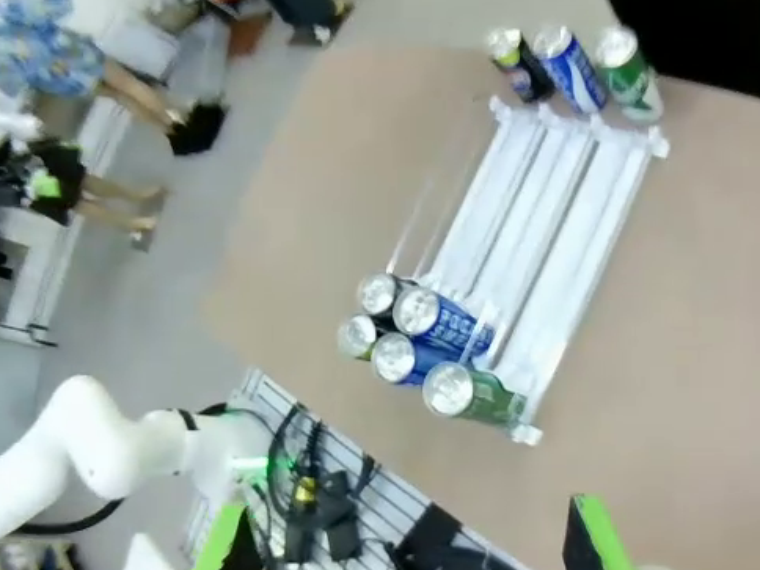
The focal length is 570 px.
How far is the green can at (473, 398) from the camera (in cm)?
53.4
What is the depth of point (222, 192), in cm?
271.6
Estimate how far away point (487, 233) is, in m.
0.708
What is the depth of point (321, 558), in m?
0.936
